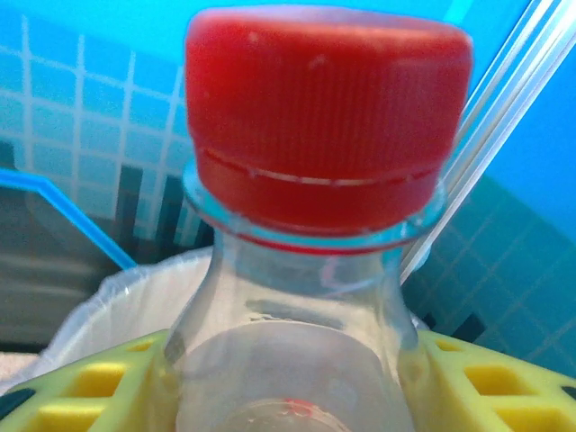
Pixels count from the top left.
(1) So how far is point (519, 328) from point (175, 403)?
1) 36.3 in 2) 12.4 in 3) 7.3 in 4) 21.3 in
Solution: 2
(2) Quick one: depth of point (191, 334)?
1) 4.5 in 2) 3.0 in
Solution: 2
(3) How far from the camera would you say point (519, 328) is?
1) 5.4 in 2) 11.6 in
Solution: 2
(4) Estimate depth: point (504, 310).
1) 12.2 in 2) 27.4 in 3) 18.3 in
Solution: 1
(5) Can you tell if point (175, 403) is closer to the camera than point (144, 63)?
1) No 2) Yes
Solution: 2
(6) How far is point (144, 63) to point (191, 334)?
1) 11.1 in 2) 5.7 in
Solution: 1
